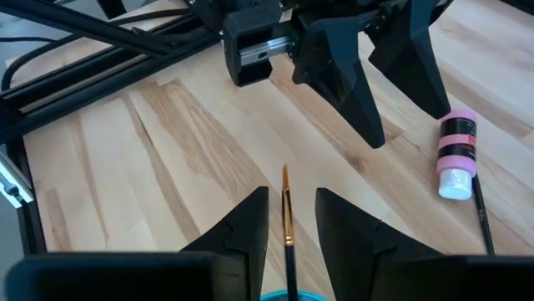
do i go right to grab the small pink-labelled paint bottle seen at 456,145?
Yes.
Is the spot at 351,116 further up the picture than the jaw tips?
Yes.
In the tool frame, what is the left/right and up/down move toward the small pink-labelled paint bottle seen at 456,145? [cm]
18.3 cm right; 3.5 cm down.
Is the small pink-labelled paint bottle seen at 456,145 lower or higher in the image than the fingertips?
Higher.
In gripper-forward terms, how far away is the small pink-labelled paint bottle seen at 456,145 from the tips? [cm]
16.5 cm.
